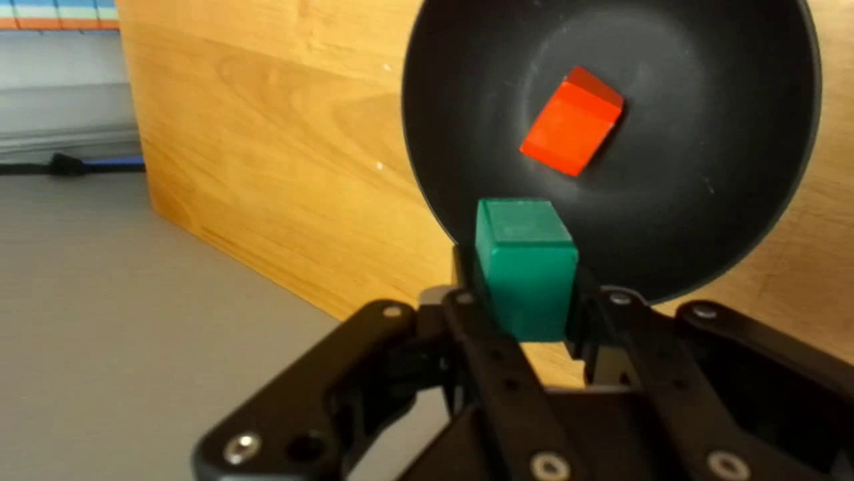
<question>For my lab report, what is the width of the orange block at (571, 127)?</question>
<answer>Approximately 4.9 cm.</answer>
<question>How far apart, point to point, are the orange block at (571, 127) and the green block at (534, 288)?</question>
<answer>Approximately 13.0 cm.</answer>
<question>Out of the orange block at (571, 127) and the green block at (534, 288), which is closer in?</question>
<answer>That would be the green block.</answer>
